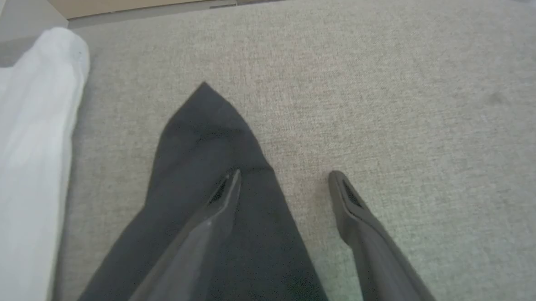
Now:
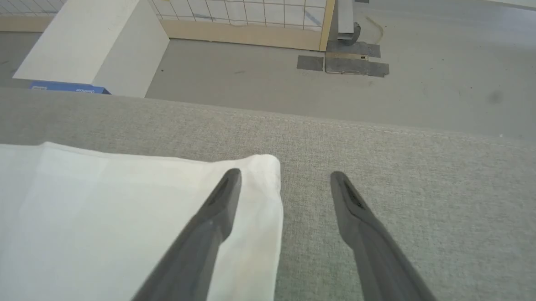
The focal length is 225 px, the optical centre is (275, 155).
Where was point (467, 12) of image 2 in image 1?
out of view
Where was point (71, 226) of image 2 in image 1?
out of view
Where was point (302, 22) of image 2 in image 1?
out of view
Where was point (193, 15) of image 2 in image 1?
out of view
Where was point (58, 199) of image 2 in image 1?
out of view
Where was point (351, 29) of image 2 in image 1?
out of view
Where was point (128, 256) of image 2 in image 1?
out of view
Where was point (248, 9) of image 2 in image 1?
out of view
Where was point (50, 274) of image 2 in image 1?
out of view
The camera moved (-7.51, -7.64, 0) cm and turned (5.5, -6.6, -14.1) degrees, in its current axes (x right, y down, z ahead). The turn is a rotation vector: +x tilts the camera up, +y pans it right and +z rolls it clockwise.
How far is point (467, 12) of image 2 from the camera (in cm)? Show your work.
Same point in image 1: out of view, so can't triangulate
Estimated depth ≈ 65.3 cm
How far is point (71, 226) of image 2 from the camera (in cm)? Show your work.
Same point in image 1: out of view, so can't triangulate
Estimated depth ≈ 12.5 cm
